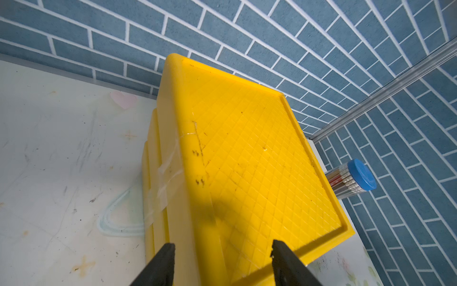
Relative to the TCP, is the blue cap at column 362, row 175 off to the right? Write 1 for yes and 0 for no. 1
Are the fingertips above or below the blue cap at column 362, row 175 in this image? Below
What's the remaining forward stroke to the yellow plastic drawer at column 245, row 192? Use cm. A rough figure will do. 4 centimeters
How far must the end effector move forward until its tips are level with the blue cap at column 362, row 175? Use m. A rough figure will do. 0.22 meters
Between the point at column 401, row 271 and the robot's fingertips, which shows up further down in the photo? The point at column 401, row 271
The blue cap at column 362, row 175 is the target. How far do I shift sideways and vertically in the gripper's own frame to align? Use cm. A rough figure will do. 29 centimeters right / 10 centimeters down
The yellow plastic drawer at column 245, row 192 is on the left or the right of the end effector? Right
